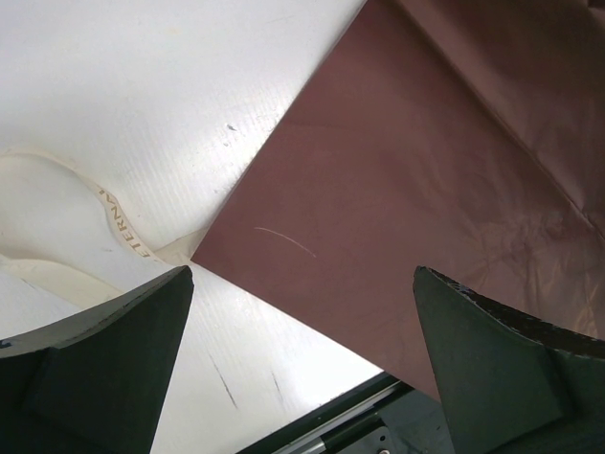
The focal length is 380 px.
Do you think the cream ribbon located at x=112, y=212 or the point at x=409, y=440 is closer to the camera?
The cream ribbon located at x=112, y=212
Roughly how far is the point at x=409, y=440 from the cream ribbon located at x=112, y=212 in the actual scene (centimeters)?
37.0 centimeters
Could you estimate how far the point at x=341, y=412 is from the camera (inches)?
14.6 inches
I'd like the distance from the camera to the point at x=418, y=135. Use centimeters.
34.4 centimeters
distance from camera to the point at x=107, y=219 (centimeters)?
26.9 centimeters
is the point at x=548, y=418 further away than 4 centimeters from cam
Yes
